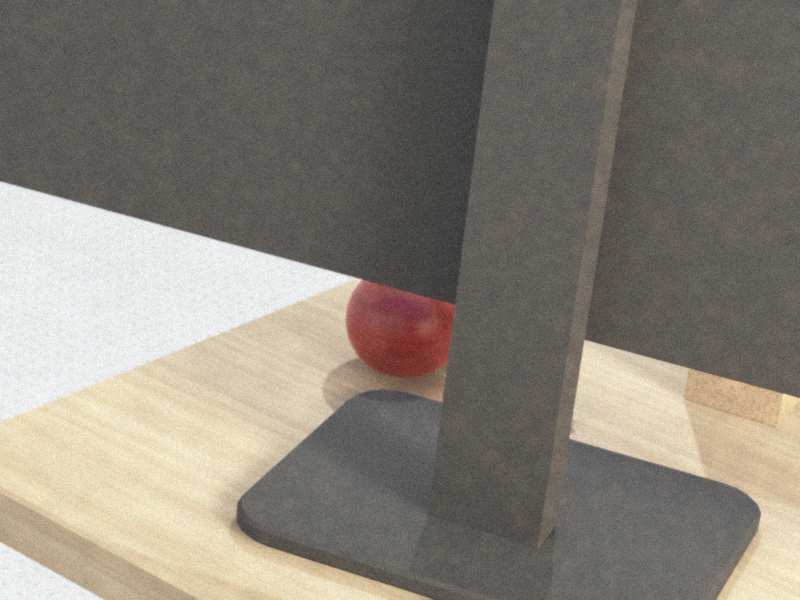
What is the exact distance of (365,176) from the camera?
1.03 metres

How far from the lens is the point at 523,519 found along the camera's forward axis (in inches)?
40.41

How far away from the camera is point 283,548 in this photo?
1.02 meters

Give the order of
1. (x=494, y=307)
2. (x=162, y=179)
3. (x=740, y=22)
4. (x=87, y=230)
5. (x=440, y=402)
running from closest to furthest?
1. (x=740, y=22)
2. (x=494, y=307)
3. (x=162, y=179)
4. (x=440, y=402)
5. (x=87, y=230)

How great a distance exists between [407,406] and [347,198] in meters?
0.15

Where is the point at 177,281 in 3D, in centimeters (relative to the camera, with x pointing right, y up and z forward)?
(-27.7, 2.3, 278.2)

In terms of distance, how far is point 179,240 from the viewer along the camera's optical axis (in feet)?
9.52

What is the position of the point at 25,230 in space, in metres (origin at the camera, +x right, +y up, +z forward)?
(-0.482, 0.089, 2.878)

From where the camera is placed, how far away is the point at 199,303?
2729 millimetres

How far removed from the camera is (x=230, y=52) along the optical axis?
1.03m

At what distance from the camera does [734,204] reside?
0.96 metres

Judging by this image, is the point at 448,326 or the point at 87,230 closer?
the point at 448,326

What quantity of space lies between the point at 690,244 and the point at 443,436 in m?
0.15

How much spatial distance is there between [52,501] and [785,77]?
0.39 meters

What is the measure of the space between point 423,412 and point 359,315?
69 mm

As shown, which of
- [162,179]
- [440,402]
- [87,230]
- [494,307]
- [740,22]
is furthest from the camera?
[87,230]

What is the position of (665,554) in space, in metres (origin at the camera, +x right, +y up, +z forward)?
(0.123, -0.118, 1.036)

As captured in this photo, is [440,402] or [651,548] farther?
[440,402]

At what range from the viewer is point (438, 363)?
46.58 inches

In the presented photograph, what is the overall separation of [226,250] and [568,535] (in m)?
1.88

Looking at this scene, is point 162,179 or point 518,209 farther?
point 162,179

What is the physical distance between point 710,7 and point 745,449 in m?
0.31

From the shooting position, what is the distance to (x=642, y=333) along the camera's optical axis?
1000mm
